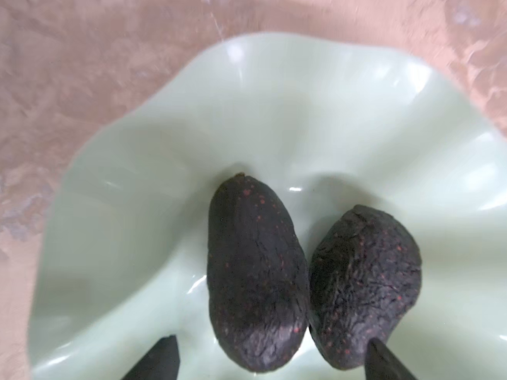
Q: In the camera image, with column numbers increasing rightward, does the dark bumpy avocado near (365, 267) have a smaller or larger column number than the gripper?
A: Larger
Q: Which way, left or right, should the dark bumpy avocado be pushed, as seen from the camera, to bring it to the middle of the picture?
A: Left
